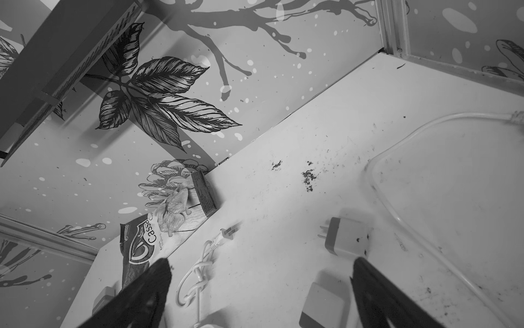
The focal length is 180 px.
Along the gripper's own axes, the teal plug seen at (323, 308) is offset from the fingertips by 6.9 centimeters to the right, 13.4 centimeters down and 4.8 centimeters forward.
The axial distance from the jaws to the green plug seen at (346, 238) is 9.9 centimeters.
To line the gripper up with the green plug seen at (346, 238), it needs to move 10.7 centimeters to the right.
